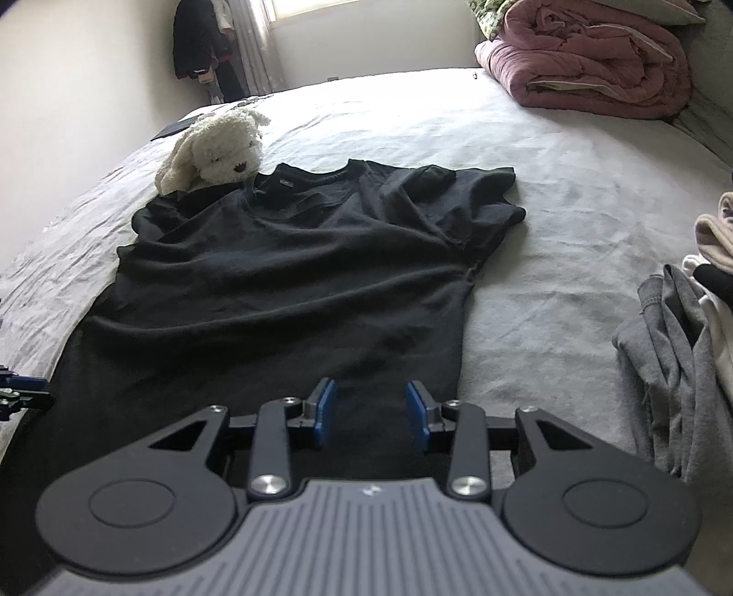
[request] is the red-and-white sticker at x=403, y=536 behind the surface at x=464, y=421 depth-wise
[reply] red-and-white sticker not found
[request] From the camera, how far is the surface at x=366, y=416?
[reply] 188 millimeters
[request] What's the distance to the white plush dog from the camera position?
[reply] 480 millimeters
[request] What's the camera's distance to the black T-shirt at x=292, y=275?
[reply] 296 millimeters
